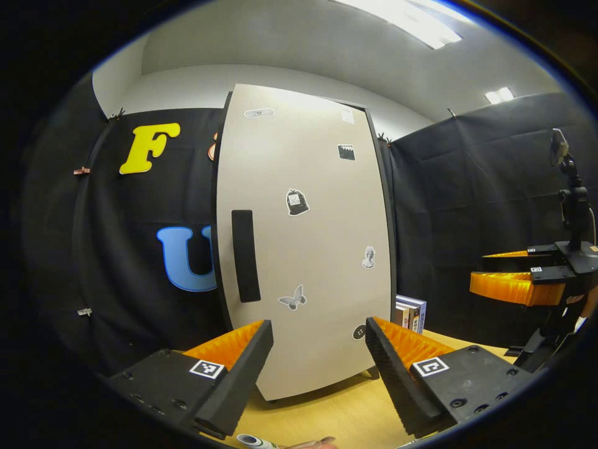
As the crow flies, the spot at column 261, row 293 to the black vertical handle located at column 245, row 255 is 9 centimeters.
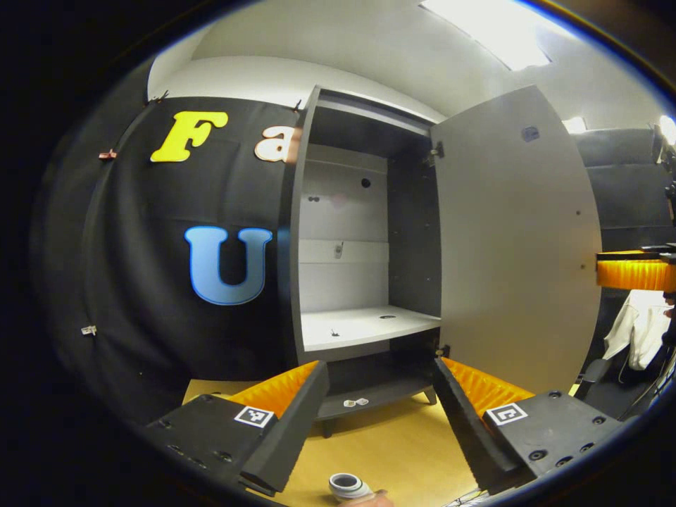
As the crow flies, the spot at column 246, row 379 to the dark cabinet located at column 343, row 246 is 72 centimeters.
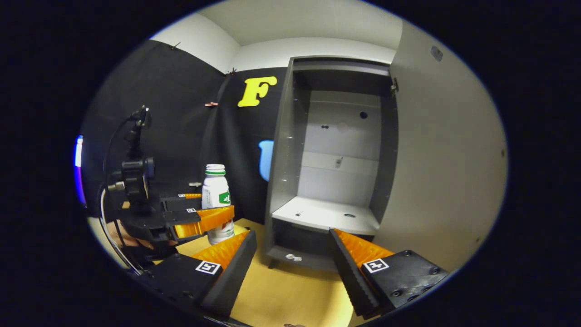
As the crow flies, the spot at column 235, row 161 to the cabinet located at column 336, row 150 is 65 centimeters.
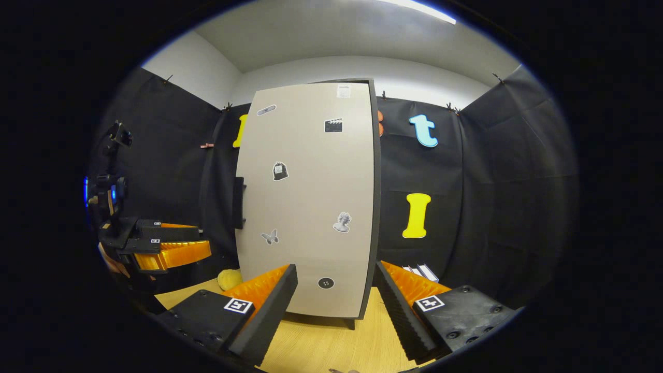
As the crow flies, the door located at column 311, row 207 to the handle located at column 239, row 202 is 20 centimeters.
